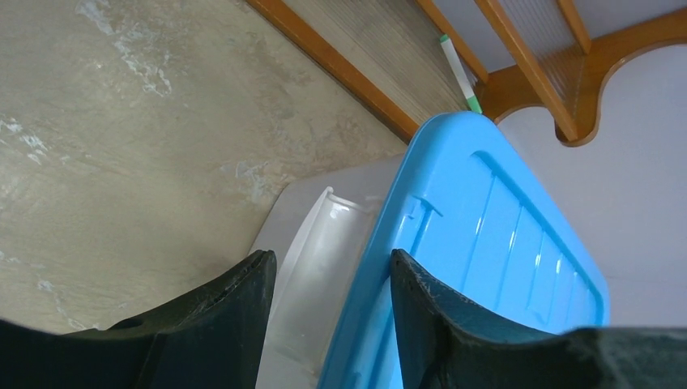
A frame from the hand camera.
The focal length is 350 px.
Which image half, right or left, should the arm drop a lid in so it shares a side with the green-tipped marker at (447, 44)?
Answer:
Right
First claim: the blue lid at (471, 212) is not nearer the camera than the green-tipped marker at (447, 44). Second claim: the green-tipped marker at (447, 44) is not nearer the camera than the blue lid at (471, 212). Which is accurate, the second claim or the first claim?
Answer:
The second claim
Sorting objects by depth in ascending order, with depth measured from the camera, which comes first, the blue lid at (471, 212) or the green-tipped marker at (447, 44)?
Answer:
The blue lid
